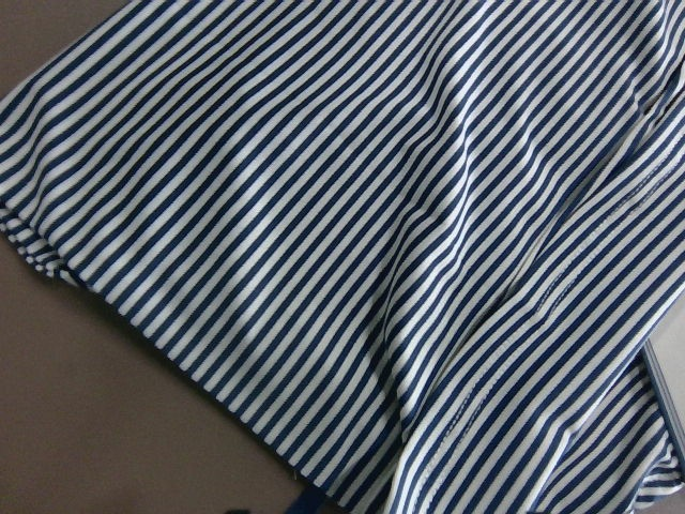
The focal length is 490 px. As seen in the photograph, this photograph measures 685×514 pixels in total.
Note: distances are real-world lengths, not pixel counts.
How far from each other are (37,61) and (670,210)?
0.943ft

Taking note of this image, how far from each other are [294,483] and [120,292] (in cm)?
10.1

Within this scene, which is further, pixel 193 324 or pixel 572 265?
pixel 572 265

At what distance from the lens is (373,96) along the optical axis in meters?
0.223

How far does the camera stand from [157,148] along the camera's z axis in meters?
0.202

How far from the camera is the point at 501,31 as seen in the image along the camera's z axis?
240 mm

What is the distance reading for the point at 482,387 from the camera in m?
0.208

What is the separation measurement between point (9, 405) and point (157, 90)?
13.4cm

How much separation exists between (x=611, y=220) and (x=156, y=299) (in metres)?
0.206

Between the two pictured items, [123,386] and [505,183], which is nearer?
[123,386]

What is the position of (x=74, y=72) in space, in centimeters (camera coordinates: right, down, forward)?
(-11.0, -7.4, 20.1)

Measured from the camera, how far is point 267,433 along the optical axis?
0.195 metres

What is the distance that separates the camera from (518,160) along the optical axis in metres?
0.228

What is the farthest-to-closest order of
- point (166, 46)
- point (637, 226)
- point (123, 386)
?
point (637, 226)
point (166, 46)
point (123, 386)

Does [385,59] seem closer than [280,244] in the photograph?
No

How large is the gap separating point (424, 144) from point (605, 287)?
10.5cm

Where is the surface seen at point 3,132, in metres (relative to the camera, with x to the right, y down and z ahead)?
(-0.133, -0.048, 0.193)

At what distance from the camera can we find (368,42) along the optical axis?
0.228m

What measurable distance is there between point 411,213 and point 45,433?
0.166 m

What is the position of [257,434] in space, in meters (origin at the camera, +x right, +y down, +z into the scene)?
(-0.034, 0.070, 0.194)

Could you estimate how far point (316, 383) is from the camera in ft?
0.650

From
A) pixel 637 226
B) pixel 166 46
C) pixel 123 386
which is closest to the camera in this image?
pixel 123 386

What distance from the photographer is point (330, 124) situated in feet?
0.710
